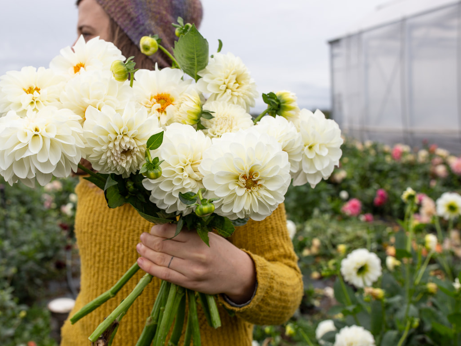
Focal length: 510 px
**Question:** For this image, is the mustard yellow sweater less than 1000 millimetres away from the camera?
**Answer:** yes

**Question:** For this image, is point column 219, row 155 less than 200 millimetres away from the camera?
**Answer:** no

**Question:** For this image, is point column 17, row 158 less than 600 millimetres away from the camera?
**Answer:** yes

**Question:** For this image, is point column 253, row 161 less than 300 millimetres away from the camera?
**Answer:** no

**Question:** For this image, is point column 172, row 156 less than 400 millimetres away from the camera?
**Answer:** no

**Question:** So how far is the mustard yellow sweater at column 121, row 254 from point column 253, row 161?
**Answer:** approximately 376 millimetres

